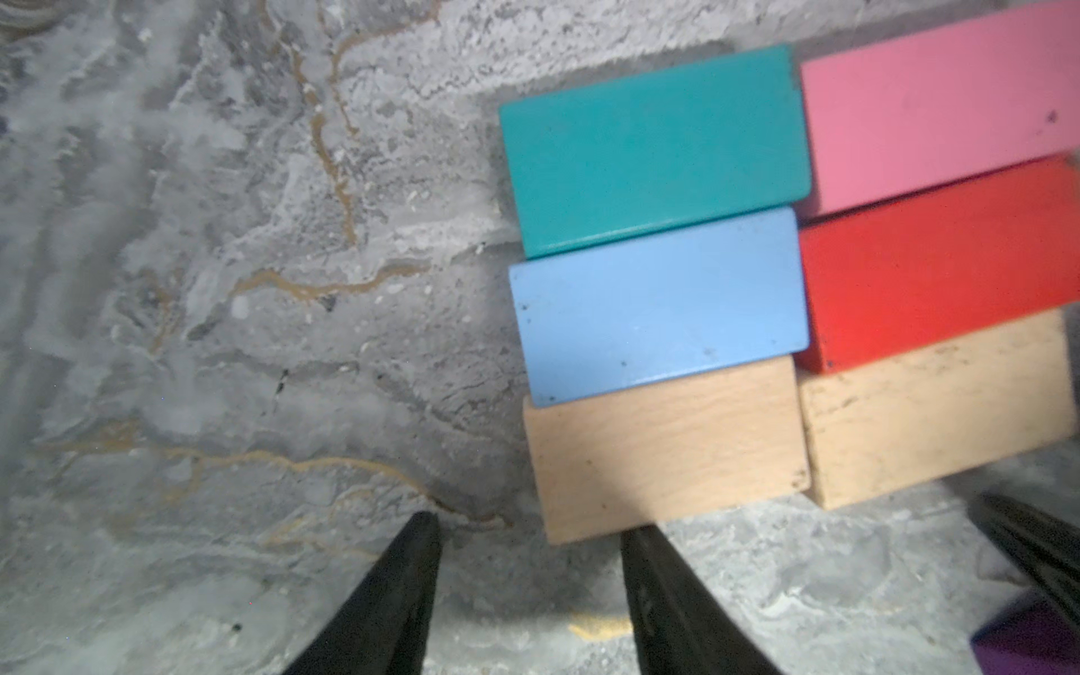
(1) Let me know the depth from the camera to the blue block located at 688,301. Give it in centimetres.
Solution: 7.7 cm.
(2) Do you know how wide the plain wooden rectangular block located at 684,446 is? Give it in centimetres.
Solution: 2.9 cm.
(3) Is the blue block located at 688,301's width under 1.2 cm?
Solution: Nope.
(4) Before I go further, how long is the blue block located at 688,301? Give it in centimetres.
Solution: 5.9 cm.
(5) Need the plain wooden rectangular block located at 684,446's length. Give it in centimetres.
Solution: 5.8 cm.
